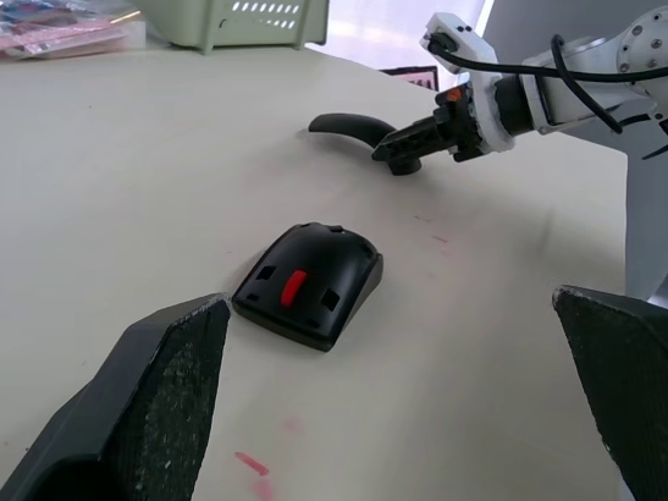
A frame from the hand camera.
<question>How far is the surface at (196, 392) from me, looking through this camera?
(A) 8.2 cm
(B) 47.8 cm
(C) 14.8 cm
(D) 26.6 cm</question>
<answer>(A)</answer>
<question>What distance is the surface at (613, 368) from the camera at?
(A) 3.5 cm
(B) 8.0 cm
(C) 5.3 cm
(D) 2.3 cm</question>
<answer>(B)</answer>
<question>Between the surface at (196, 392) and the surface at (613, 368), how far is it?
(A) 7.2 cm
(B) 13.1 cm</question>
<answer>(A)</answer>
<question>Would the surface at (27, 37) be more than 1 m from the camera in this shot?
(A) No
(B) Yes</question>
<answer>(A)</answer>
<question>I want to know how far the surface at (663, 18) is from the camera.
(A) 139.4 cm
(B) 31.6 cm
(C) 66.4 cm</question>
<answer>(B)</answer>
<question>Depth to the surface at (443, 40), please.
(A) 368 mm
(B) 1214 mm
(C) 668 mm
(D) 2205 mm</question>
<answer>(A)</answer>
